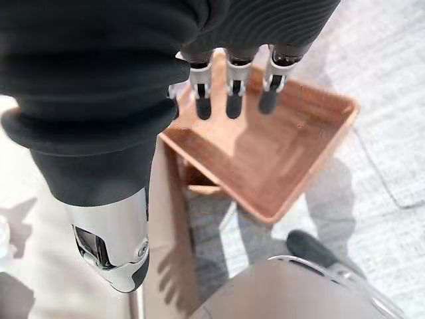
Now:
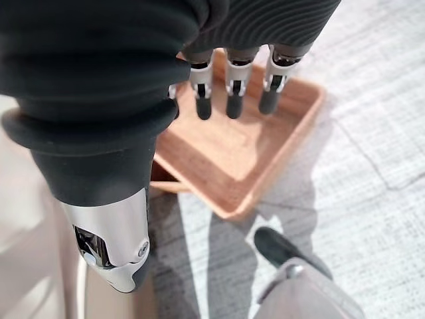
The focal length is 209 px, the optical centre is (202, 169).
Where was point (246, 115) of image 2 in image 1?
[280, 123]
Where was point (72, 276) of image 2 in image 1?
hidden
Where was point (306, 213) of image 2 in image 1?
[341, 219]
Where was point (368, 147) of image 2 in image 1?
[405, 153]
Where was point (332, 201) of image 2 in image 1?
[367, 206]
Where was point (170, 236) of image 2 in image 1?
[206, 234]
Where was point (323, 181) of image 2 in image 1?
[358, 187]
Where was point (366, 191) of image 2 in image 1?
[403, 197]
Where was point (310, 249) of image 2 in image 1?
[345, 253]
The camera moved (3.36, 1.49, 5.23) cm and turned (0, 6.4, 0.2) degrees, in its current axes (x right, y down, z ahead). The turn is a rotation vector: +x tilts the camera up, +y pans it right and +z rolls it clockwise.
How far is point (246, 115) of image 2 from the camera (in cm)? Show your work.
In image 1: (280, 123)
Lens distortion: small
With the camera's turn undone = (280, 123) rotated by (0, -6.4, -0.2) degrees = (254, 124)
Disparity in y = 124 − 115 = 9 px, too small to triangulate
Estimated depth ≈ 54.3 cm
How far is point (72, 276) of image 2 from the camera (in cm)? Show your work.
In image 1: hidden, so can't triangulate
Estimated depth ≈ 36.2 cm
